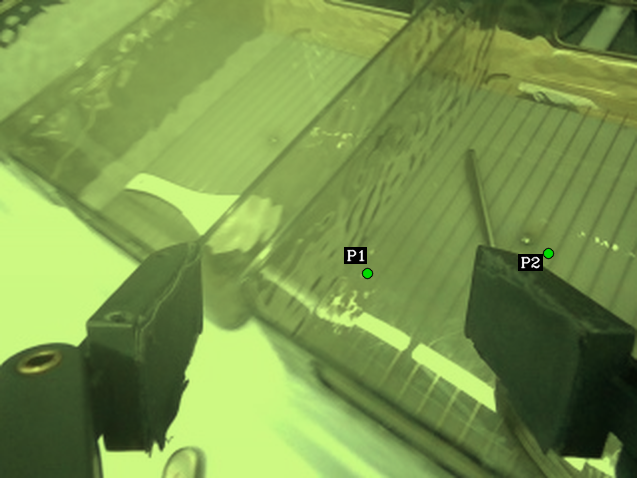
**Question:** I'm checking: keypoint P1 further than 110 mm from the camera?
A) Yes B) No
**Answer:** A)

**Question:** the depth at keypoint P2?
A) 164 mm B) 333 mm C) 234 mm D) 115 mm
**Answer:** C)

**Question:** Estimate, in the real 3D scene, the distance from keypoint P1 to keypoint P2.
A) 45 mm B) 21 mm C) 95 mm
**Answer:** C)

